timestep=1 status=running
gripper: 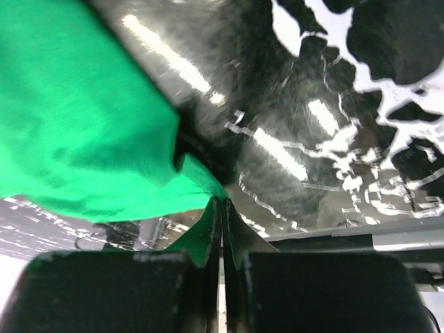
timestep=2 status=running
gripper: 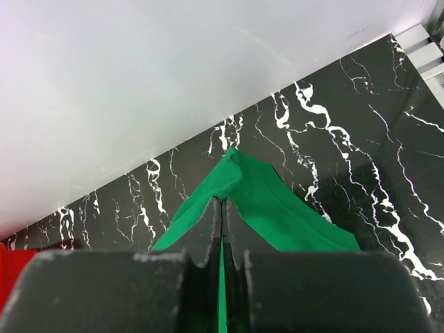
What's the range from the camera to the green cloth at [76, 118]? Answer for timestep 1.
Somewhere near 12 cm.
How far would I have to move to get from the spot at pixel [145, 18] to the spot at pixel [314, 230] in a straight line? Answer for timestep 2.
Around 26 cm, point to point.
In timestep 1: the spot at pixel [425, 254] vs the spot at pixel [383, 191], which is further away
I'd go with the spot at pixel [425, 254].
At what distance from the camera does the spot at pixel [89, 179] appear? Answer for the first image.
Around 16 cm.
